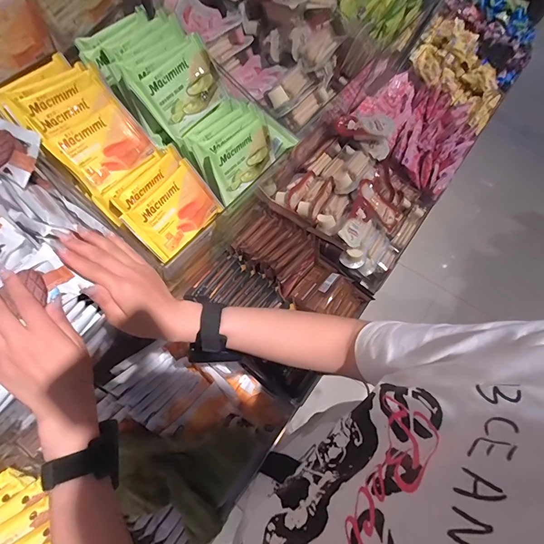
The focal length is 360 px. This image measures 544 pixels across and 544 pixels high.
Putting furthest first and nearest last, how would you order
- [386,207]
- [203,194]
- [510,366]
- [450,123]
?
[450,123] → [386,207] → [203,194] → [510,366]

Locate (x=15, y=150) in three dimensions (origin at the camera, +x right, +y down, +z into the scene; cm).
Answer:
(-30.3, -14.4, 42.4)

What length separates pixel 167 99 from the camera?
499mm

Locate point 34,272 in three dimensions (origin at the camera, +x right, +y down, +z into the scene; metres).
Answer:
(-0.248, 0.000, 0.374)

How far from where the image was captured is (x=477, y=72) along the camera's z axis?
40.61 inches

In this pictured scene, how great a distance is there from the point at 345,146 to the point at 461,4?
2.993 feet

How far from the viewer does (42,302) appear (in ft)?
1.20

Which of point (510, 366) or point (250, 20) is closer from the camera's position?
point (510, 366)

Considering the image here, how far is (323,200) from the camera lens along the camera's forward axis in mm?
779

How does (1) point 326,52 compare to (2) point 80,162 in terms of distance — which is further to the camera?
(1) point 326,52

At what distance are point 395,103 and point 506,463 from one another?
0.97 m

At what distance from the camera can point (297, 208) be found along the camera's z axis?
73.8cm

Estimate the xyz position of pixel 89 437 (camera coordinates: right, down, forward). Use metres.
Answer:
(-0.174, 0.157, 0.342)

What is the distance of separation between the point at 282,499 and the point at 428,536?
155mm

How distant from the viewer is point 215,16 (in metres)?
0.64

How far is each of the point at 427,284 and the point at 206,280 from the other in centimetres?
133.3

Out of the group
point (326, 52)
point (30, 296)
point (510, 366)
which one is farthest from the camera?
point (326, 52)

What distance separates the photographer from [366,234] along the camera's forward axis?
771 mm

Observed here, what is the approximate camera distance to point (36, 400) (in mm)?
337

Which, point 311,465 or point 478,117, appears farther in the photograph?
point 478,117

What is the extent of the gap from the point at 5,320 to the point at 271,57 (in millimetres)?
601

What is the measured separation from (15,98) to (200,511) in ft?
1.97

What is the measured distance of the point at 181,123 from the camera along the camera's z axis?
52.2 cm
